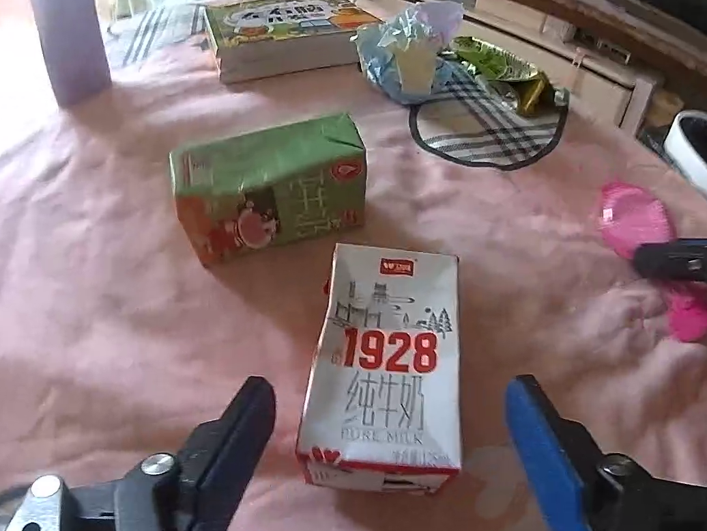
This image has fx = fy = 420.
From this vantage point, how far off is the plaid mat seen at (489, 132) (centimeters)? Around 28 cm.
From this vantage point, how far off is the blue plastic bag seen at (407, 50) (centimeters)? Around 25 cm.
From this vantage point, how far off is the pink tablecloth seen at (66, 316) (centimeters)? Around 16 cm.
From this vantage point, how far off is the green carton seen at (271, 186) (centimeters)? Around 17 cm.
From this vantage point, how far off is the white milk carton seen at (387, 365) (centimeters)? Around 12 cm.
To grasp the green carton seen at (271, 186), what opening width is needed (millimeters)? Just about 54 mm.
